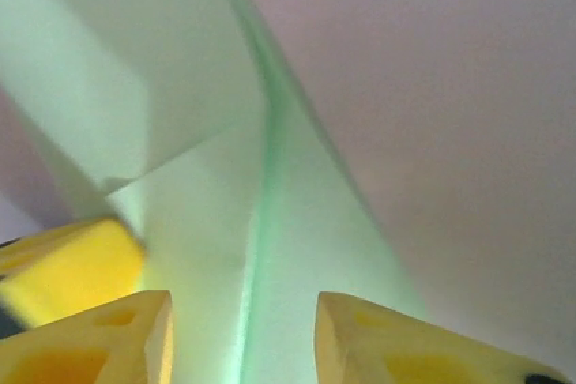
Projected onto the approach axis, the distance from the fingertips to the paper at (x=213, y=168) comes to 33 millimetres.
Measured left/right from the fingertips, the paper at (x=213, y=168) sits 7 millimetres to the left.
Aligning the fingers with the paper at (x=213, y=168), as seen in the wrist camera, takes a vertical move of 11 millimetres up.
